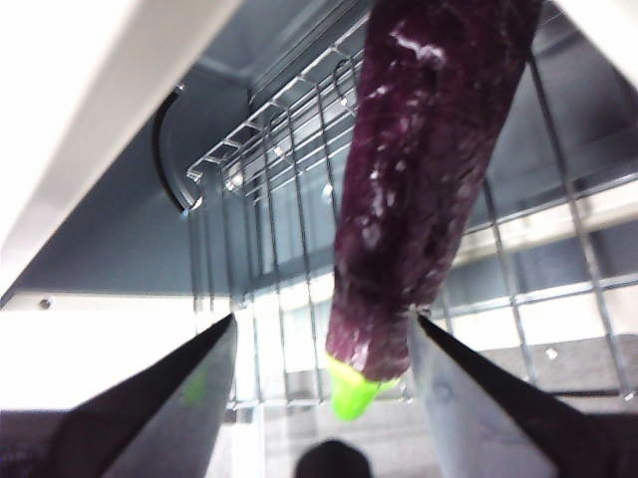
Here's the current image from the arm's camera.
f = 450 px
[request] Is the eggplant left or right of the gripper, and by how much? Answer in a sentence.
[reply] The lateral move that lines the hand up with the eggplant is 3.0 cm right.
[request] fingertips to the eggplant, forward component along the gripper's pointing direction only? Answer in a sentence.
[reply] The forward offset of the eggplant from the gripper's fingertips along the approach axis is 0.9 cm.
